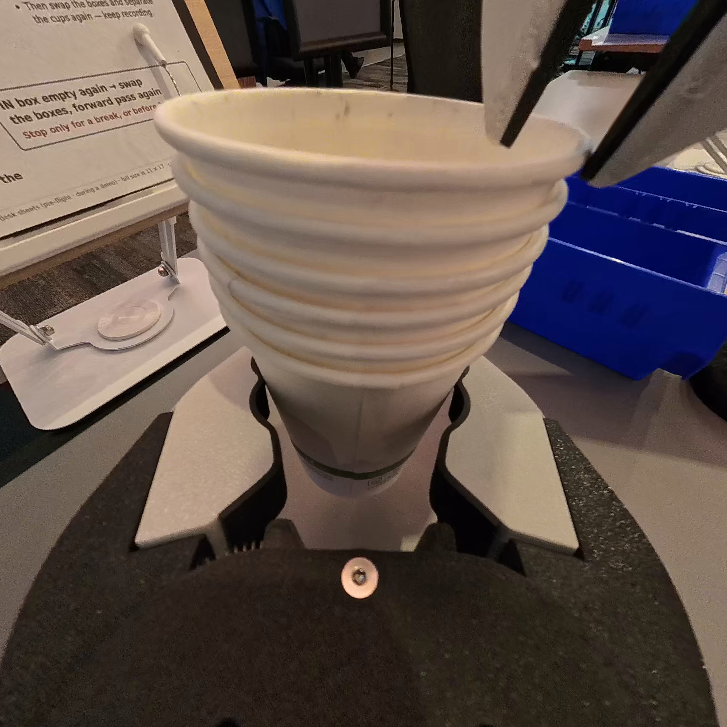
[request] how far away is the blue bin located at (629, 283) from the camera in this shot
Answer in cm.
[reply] Depth: 22.4 centimeters.
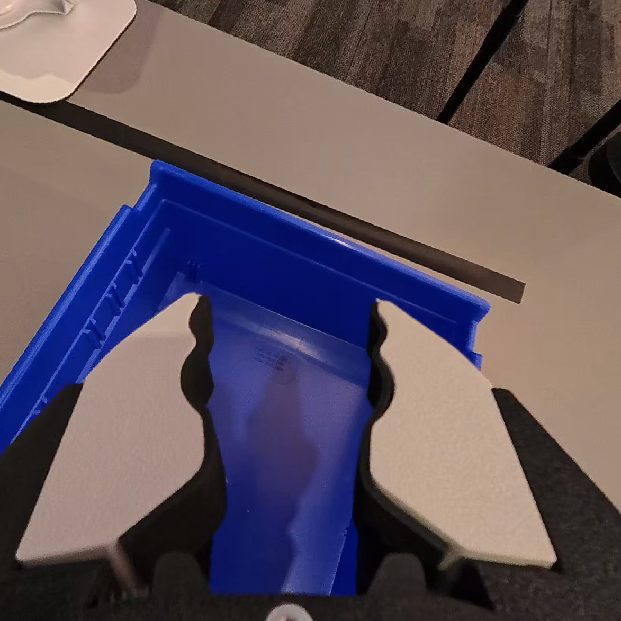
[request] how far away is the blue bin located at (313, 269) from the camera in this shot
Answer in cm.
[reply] Depth: 27.7 centimeters.
